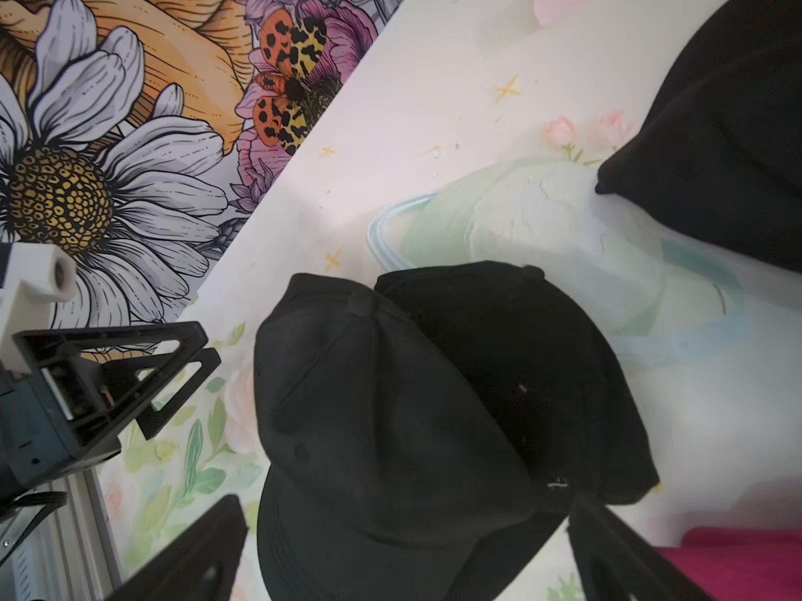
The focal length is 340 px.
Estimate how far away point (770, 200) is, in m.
0.154
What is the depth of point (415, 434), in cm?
16.3
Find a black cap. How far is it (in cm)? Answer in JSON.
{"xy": [420, 485], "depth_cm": 15.6}
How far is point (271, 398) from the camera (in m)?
0.183
